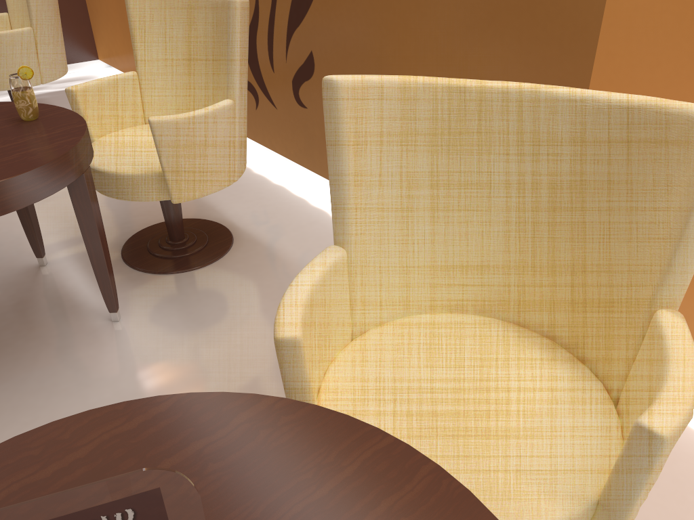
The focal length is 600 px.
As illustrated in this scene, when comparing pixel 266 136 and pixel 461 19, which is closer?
pixel 461 19

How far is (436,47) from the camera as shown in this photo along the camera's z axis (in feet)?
6.99

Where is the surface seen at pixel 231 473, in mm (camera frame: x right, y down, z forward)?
(-148, 274, 770)

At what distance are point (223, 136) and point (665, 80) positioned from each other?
4.66 ft

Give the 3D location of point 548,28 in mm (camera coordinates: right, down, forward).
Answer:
(591, -679, 1762)

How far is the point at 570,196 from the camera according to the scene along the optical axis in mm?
1209

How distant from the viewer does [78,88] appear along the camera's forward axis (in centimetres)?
236

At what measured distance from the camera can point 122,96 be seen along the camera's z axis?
8.29ft

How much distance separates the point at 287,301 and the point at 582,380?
2.04 feet

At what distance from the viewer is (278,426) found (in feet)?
2.75

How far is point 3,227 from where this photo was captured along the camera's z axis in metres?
2.80

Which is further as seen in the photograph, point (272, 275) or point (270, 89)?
point (270, 89)

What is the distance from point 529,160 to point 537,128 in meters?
0.07

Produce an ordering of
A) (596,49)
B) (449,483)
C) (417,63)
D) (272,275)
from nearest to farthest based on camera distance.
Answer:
1. (449,483)
2. (596,49)
3. (417,63)
4. (272,275)

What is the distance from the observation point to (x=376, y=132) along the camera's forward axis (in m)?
1.21

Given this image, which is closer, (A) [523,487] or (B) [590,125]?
(A) [523,487]

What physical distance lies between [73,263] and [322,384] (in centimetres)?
172

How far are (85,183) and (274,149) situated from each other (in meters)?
1.53

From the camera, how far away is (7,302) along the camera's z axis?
2279mm

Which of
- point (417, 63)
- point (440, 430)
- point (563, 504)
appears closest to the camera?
point (563, 504)

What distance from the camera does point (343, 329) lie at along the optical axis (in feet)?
4.28

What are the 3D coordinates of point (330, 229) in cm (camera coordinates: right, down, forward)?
(-8, -14, 275)

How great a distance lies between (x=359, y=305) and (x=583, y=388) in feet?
1.61
